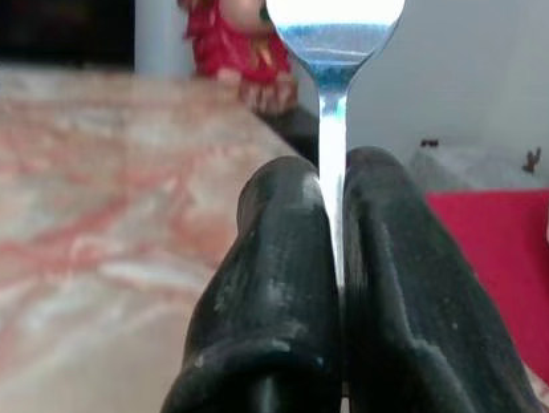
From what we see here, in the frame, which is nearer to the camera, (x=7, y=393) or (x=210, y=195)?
(x=7, y=393)

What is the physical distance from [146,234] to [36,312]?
11.6 cm

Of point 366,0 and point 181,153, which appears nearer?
point 366,0

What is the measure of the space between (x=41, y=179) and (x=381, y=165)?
1.476 feet

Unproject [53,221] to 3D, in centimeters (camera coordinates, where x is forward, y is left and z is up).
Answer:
(42.6, 17.2, -1.2)

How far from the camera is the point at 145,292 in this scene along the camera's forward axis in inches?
14.28

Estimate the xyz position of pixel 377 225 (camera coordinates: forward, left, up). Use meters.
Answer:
(0.075, -0.014, -0.003)

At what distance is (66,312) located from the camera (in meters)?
0.334

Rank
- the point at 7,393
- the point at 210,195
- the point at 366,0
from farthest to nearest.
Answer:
1. the point at 210,195
2. the point at 7,393
3. the point at 366,0

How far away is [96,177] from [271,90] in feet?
2.867

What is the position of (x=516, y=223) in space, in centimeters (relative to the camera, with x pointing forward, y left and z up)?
(75.8, -35.4, -2.5)

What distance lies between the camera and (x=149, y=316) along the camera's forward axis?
0.342 metres

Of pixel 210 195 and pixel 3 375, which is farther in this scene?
pixel 210 195

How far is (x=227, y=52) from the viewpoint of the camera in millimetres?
1268

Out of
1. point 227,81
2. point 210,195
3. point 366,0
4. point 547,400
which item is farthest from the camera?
point 227,81

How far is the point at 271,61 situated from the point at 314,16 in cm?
125.4

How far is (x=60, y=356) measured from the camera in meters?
0.302

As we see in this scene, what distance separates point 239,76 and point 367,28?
47.58 inches

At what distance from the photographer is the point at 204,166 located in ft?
1.869

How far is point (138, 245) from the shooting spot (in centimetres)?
41.4

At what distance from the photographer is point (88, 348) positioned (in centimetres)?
31.0

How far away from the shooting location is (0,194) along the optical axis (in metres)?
0.449

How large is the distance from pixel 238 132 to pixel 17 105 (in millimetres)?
258
